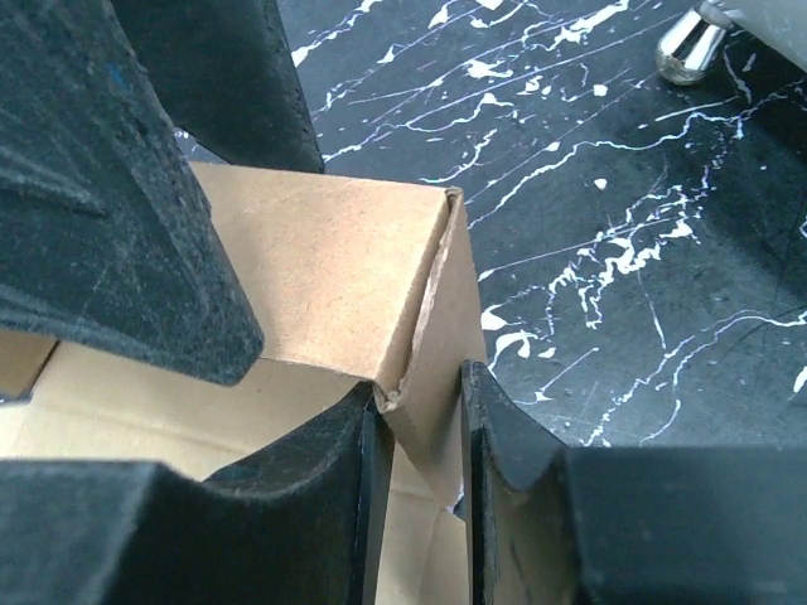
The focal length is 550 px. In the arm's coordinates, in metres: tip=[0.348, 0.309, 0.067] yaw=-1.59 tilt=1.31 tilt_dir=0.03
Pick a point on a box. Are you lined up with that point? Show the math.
Box: at (348, 246)
Spot straight below the gripper: (426, 372)
Error right in the picture: about -0.008 m
Error up in the picture: about 0.014 m
Picture right, in the arm's axes = (cos(yaw), sin(yaw)) = (cos(-1.59), sin(-1.59)) = (-0.019, -1.000)
Picture up, in the arm's axes = (-sin(yaw), cos(yaw)) = (1.000, -0.019)
Move = error right * picture right + error up * picture up = -0.008 * (-0.019, -1.000) + 0.014 * (1.000, -0.019) = (0.014, 0.008) m
New position = tip + move = (0.348, 0.309) + (0.014, 0.008) = (0.362, 0.317) m
Distance to move = sqrt(0.014^2 + 0.008^2) = 0.016 m
Lined up (within 0.02 m)? 0.016 < 0.02, so yes
